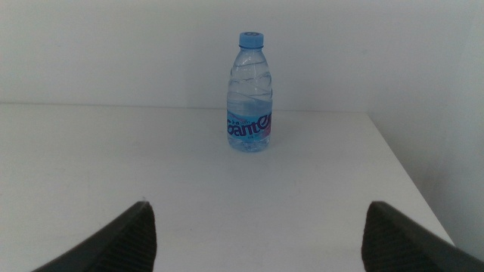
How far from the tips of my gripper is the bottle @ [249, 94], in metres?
Roughly 0.368 metres

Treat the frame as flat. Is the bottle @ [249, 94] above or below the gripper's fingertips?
Above

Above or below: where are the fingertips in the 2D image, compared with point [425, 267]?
Above

